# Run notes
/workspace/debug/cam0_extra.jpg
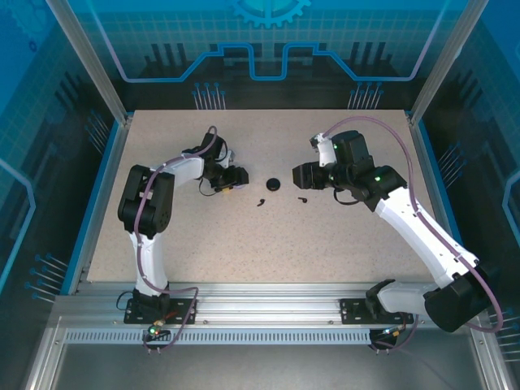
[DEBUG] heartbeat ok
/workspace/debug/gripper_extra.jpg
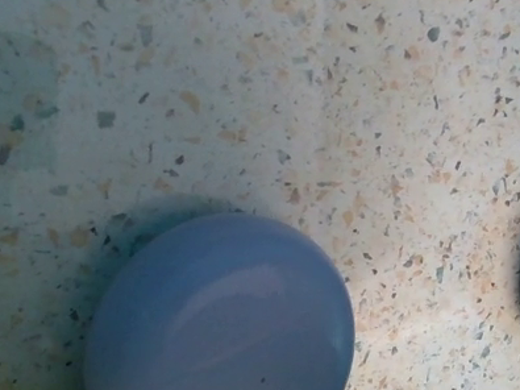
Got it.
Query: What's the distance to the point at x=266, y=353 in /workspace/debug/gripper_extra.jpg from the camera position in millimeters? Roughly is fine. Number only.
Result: 81
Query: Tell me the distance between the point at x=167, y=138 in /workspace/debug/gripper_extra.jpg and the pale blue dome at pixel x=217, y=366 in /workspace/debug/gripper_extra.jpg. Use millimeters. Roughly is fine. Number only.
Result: 39
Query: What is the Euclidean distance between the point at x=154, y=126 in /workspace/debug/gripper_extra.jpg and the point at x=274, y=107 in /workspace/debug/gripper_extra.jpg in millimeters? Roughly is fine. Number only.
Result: 24
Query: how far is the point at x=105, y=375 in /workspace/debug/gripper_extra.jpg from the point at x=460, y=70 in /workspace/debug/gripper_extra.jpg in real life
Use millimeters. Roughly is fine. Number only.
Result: 101
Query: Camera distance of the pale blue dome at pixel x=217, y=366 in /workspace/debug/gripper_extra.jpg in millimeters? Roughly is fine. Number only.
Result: 77
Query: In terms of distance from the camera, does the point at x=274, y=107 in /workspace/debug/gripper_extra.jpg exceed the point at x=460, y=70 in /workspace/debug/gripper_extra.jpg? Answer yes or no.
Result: no
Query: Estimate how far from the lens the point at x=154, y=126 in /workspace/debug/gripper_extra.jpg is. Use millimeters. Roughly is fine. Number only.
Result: 87
